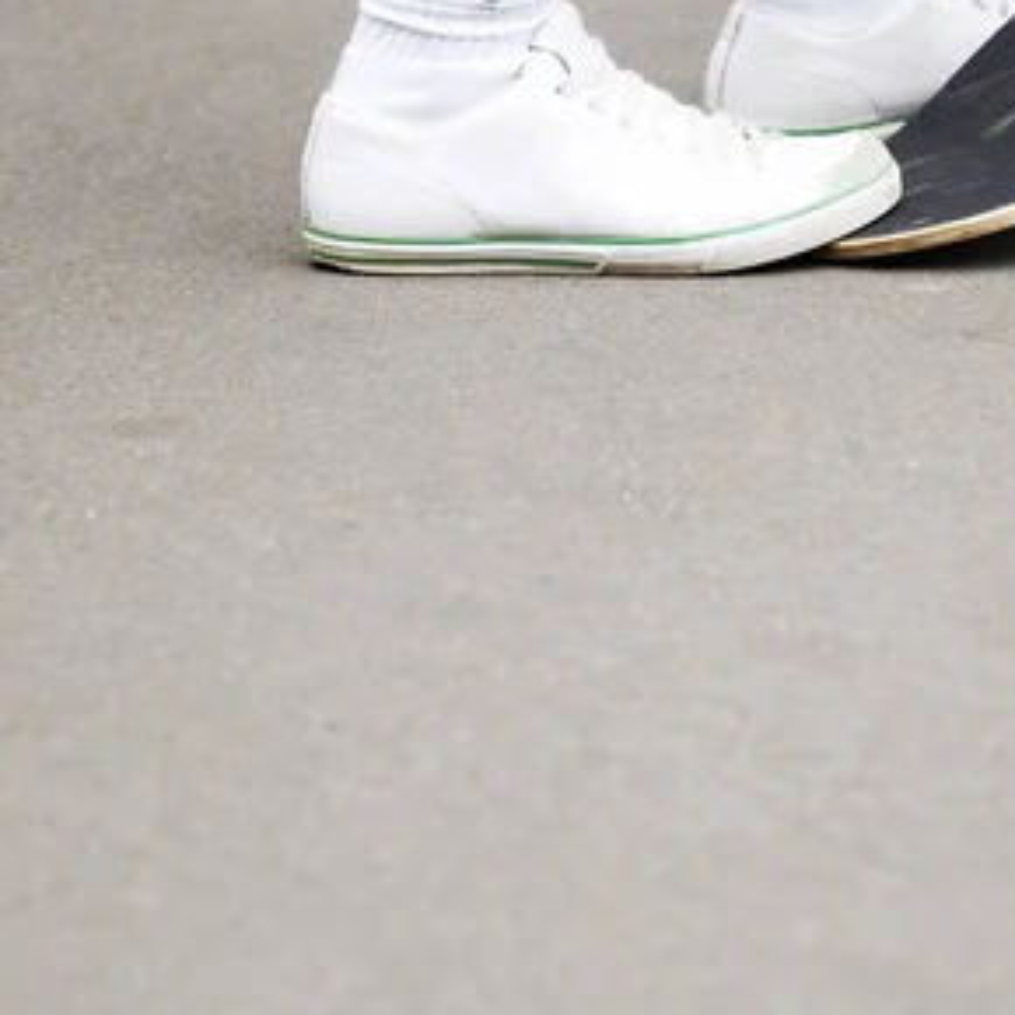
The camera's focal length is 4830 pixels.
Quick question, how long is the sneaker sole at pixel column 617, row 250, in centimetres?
Looks like 29 cm.
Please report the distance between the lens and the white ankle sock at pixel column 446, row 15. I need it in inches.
Estimated at 92 in.
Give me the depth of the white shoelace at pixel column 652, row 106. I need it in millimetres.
Around 2375 mm.
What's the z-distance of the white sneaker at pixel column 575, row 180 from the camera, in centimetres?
The white sneaker at pixel column 575, row 180 sits about 235 cm away.
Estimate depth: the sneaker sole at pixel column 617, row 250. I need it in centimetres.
Its depth is about 236 cm.
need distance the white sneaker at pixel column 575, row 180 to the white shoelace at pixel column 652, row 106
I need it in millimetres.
That's roughly 59 mm.
